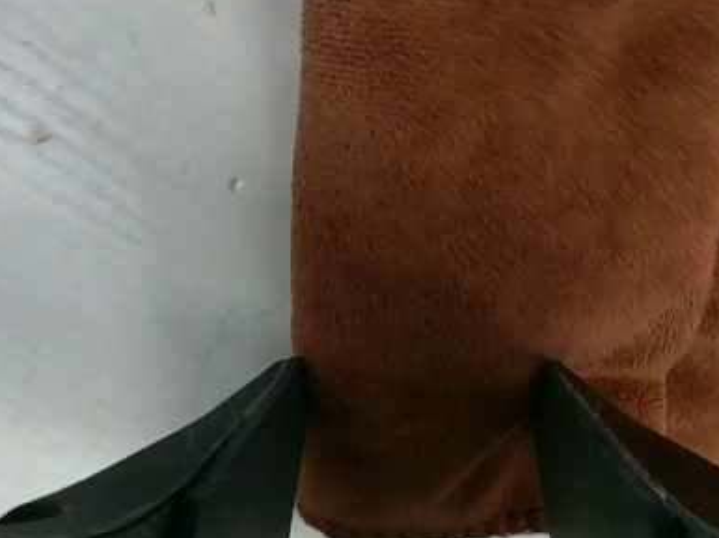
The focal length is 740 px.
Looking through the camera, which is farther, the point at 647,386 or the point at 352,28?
the point at 647,386

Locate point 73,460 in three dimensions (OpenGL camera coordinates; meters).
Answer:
(-0.063, -0.042, -0.165)

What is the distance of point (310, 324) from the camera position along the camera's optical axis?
14.1cm

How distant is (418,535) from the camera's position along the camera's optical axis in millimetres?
156

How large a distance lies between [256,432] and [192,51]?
0.074 m

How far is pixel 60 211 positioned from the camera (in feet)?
0.482

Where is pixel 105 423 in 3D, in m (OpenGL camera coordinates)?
(-0.055, -0.034, -0.163)

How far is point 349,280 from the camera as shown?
0.136m

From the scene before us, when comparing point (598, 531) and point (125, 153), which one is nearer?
point (598, 531)

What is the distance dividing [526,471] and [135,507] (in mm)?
97

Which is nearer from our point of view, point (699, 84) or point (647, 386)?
point (699, 84)

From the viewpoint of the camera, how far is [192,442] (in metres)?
0.101

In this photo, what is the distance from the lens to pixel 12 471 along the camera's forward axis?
16.4cm

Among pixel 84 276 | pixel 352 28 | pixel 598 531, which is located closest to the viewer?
pixel 598 531

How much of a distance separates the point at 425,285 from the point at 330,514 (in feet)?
0.185

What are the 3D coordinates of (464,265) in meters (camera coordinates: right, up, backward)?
(0.019, 0.001, -0.132)

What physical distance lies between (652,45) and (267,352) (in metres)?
0.099

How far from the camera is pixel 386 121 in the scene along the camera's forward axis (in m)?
0.128

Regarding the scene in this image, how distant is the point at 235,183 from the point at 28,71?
4.1cm

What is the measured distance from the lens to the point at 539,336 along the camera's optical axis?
13.6 cm

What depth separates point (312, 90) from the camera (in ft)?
0.425

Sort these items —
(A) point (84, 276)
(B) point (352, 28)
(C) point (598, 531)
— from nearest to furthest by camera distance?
1. (C) point (598, 531)
2. (B) point (352, 28)
3. (A) point (84, 276)
